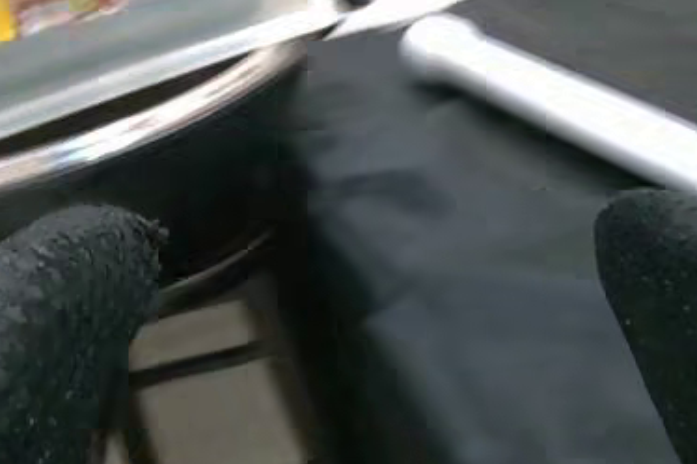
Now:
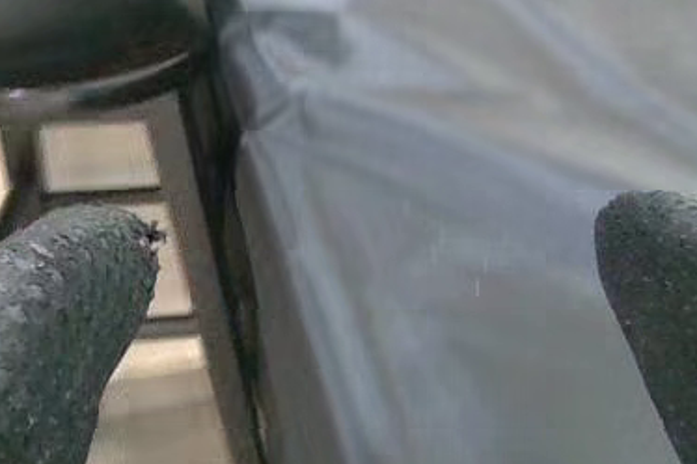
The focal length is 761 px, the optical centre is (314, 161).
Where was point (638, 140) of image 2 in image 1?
out of view
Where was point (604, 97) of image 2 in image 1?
hidden
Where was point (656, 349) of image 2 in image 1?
on the gripper
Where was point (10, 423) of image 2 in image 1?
on the gripper
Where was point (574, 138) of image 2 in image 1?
hidden
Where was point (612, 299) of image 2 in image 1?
on the gripper
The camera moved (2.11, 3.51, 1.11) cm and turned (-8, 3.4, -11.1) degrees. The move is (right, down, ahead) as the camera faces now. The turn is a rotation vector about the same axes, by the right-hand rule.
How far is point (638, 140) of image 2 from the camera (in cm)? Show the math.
In image 1: out of view, so can't triangulate
Estimated depth ≈ 32.0 cm
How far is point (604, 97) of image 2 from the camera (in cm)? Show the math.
In image 1: hidden, so can't triangulate
Estimated depth ≈ 35.4 cm
